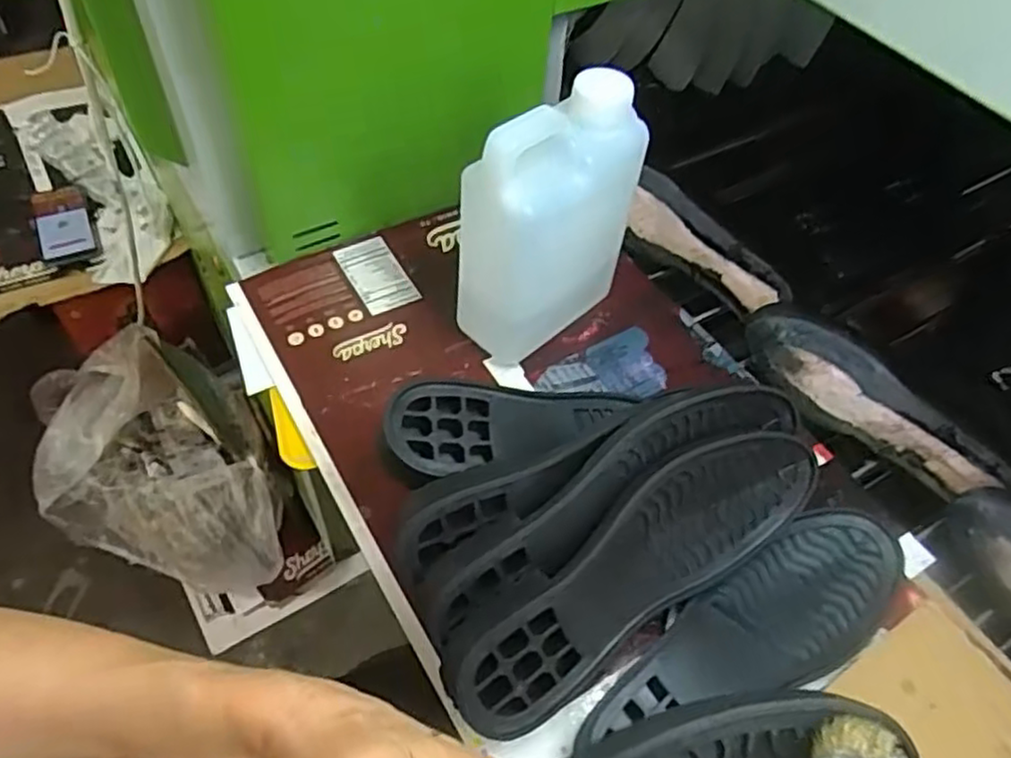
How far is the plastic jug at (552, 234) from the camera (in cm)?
52.1
